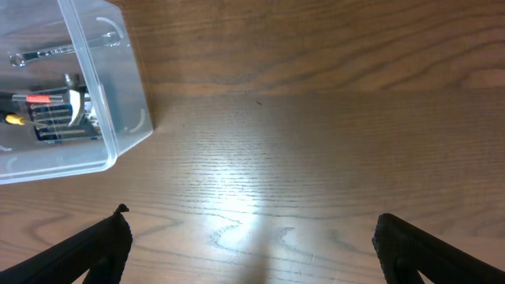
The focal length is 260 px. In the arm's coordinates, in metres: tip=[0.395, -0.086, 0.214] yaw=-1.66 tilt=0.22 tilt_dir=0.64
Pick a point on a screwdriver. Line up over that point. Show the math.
Screwdriver: at (14, 121)
Spot straight below the gripper: (279, 122)
Gap right in the picture ≈ -0.379 m
Gap up in the picture ≈ -0.013 m
Picture right, in the arm's axes = (cos(yaw), sin(yaw)) = (cos(-1.66), sin(-1.66)) = (-0.089, -0.996)
Picture up, in the arm's axes = (-sin(yaw), cos(yaw)) = (0.996, -0.089)
Move = gap right × picture right + gap up × picture up = -0.379 × (-0.089, -0.996) + (-0.013) × (0.996, -0.089) = (0.021, 0.379) m
Target = tip + move = (0.395, -0.086) + (0.021, 0.379) = (0.416, 0.293) m
Length of the move = √(0.021² + 0.379²) = 0.380 m
Already lined up (within 0.02 m)? 0.380 ≥ 0.02, so no
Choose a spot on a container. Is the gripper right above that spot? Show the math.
Container: at (43, 24)
Spot straight below the gripper: (279, 122)
Gap right in the picture ≈ -0.307 m
Gap up in the picture ≈ 0.117 m
Picture right, in the arm's axes = (cos(yaw), sin(yaw)) = (cos(-1.66), sin(-1.66)) = (-0.089, -0.996)
Picture up, in the arm's axes = (-sin(yaw), cos(yaw)) = (0.996, -0.089)
Move = gap right × picture right + gap up × picture up = -0.307 × (-0.089, -0.996) + 0.117 × (0.996, -0.089) = (0.144, 0.295) m
Target = tip + move = (0.395, -0.086) + (0.144, 0.295) = (0.539, 0.209) m
Length of the move = √(0.144² + 0.295²) = 0.328 m
Lined up (within 0.02 m)? 0.328 ≥ 0.02, so no
